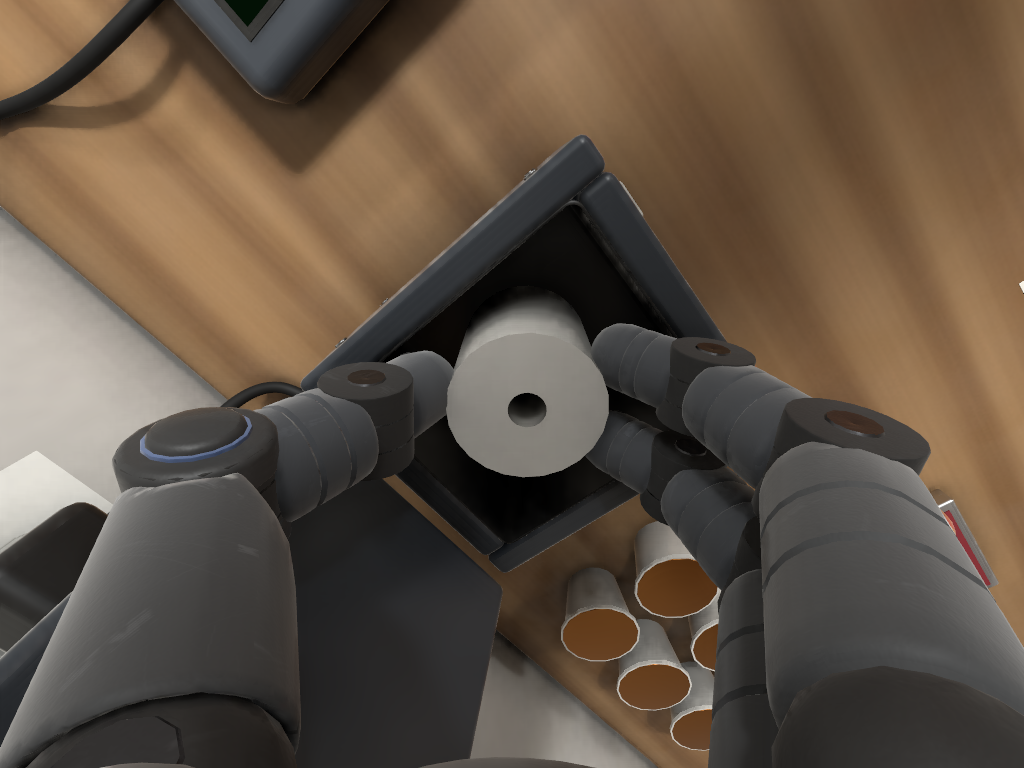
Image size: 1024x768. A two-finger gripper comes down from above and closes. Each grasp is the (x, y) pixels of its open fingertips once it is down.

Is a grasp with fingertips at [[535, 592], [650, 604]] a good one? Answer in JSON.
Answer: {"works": true}

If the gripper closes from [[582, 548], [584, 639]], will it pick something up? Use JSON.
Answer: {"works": true}

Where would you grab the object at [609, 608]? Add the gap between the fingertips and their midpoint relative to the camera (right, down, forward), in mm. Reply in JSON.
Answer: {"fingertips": [[546, 577], [642, 610]], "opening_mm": 68, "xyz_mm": [52, 133, 297]}

